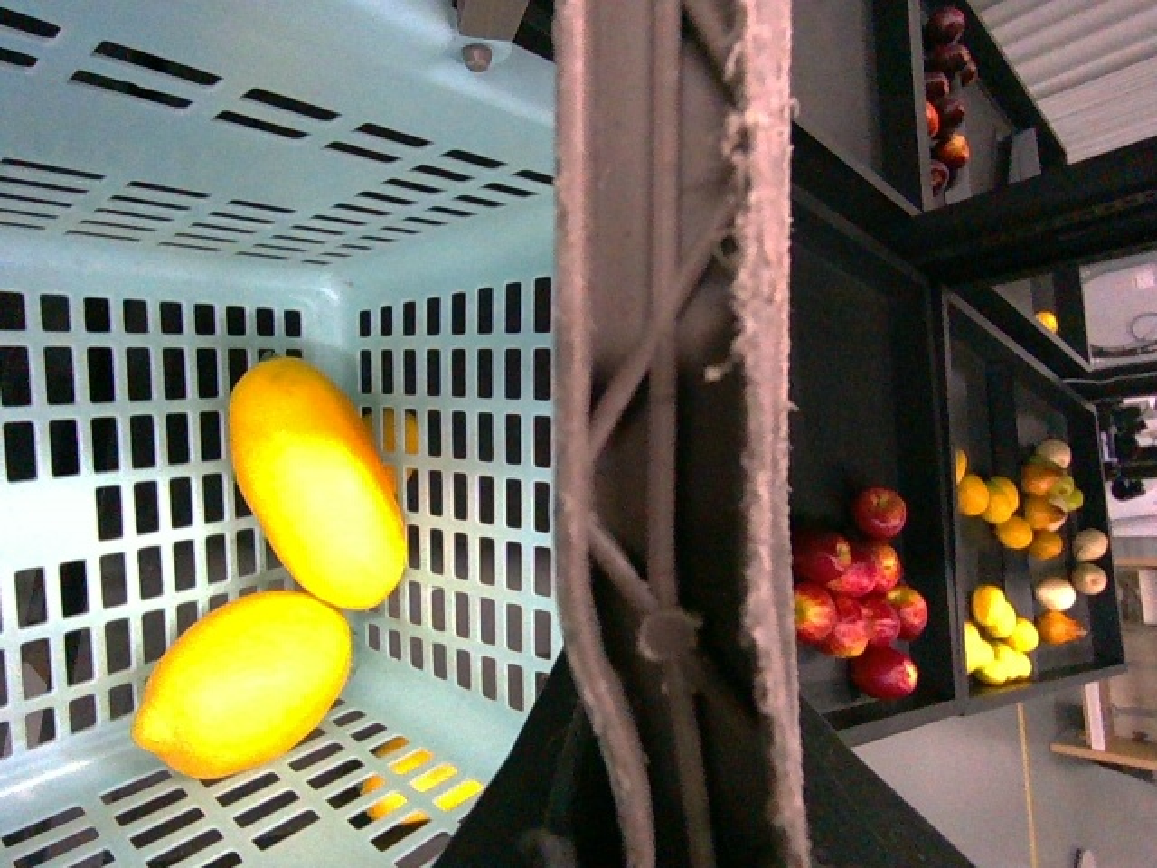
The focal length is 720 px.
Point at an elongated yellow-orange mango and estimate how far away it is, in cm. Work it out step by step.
Pixel: (317, 478)
Endpoints: (252, 367), (382, 597)
Size in the image = √((382 − 252)² + (597 − 367)²) = 264 px
True size ≈ 11.0 cm
Distance = focal length × true size / size in the image = 720 × 11.0 / 264 = 30.0 cm
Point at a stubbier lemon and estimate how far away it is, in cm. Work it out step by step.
Pixel: (246, 682)
Endpoints: (182, 635), (310, 732)
Size in the image = √((310 − 182)² + (732 − 635)²) = 161 px
True size ≈ 6.3 cm
Distance = focal length × true size / size in the image = 720 × 6.3 / 161 = 28.2 cm
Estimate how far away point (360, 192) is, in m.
0.224
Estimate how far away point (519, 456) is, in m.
0.285
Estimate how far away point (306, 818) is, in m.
0.265
